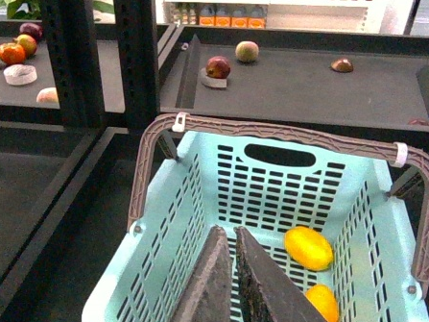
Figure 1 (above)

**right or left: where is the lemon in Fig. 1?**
Right.

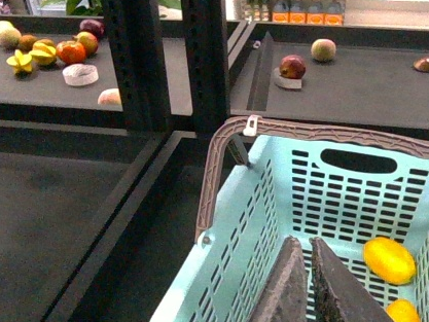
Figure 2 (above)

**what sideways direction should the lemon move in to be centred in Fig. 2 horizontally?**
Left.

